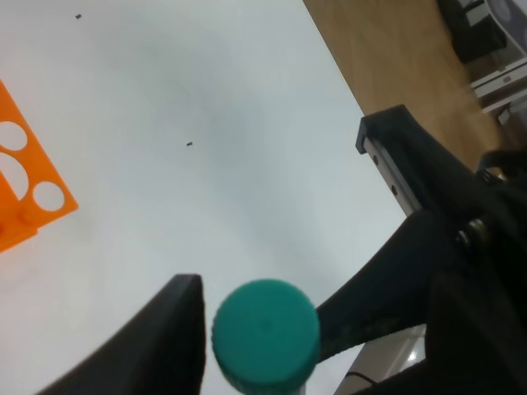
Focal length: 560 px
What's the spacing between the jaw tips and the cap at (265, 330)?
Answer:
0.7 in
